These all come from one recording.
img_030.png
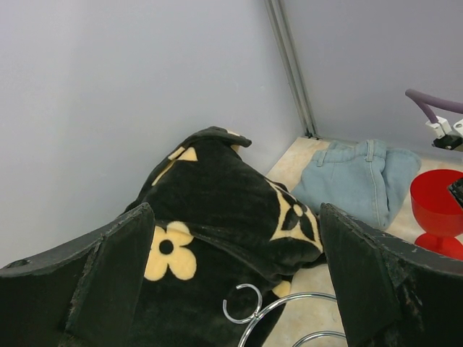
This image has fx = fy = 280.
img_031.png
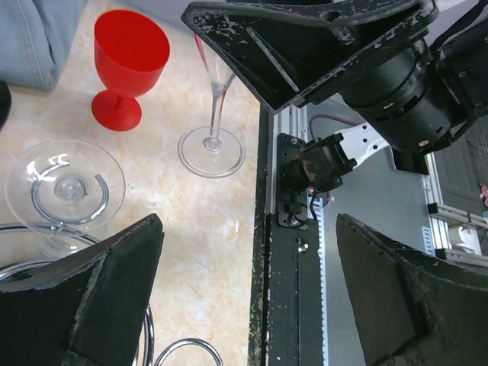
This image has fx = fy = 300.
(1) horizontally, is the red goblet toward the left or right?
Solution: Left
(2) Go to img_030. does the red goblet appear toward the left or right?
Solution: Right
